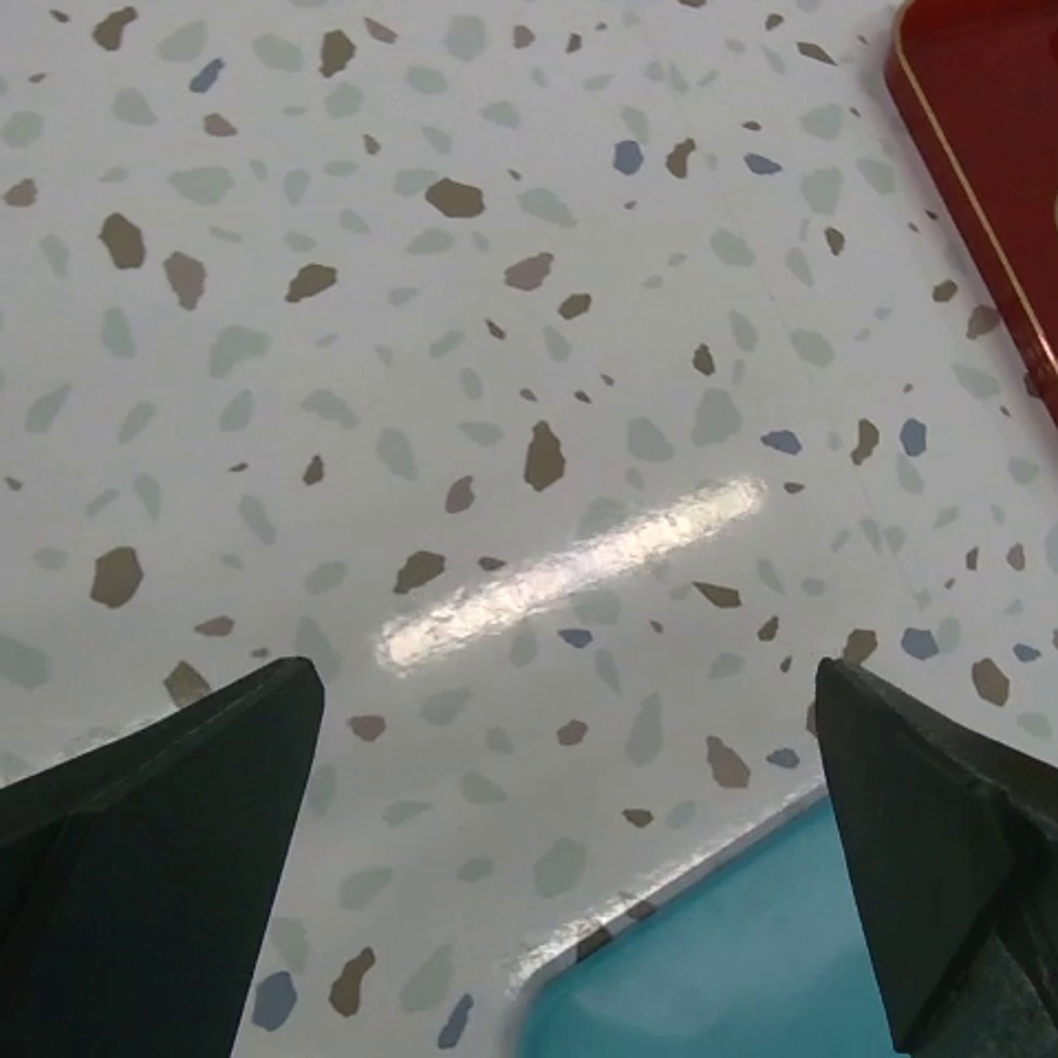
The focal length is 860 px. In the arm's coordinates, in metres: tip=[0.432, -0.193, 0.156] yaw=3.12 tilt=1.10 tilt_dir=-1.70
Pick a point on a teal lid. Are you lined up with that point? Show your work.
Teal lid: pixel (730, 970)
Spot straight below the gripper: (493, 712)
Offset right in the image ≈ 0.081 m
Offset up in the image ≈ -0.083 m
Image right, in the arm's axes = (cos(yaw), sin(yaw)) = (cos(3.12), sin(3.12)) = (-1.000, 0.022)
Image up, in the arm's axes = (-sin(yaw), cos(yaw)) = (-0.022, -1.000)
Move = offset right · image right + offset up · image up = 0.081 · (-1.000, 0.022) + (-0.083) · (-0.022, -1.000) = (-0.079, 0.085) m
Target = tip + move = (0.432, -0.193) + (-0.079, 0.085) = (0.353, -0.108) m
Length of the move = √((-0.079)² + 0.085²) = 0.116 m
Lined up (within 0.02 m)? 0.116 ≥ 0.02, so no
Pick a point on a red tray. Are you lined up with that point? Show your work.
Red tray: pixel (1039, 133)
Spot straight below the gripper: (493, 712)
Offset right in the image ≈ 0.235 m
Offset up in the image ≈ 0.258 m
Image right, in the arm's axes = (cos(yaw), sin(yaw)) = (cos(3.12), sin(3.12)) = (-1.000, 0.022)
Image up, in the arm's axes = (-sin(yaw), cos(yaw)) = (-0.022, -1.000)
Move = offset right · image right + offset up · image up = 0.235 · (-1.000, 0.022) + 0.258 · (-0.022, -1.000) = (-0.241, -0.253) m
Target = tip + move = (0.432, -0.193) + (-0.241, -0.253) = (0.191, -0.446) m
Length of the move = √((-0.241)² + (-0.253)²) = 0.349 m
Lined up (within 0.02 m)? 0.349 ≥ 0.02, so no
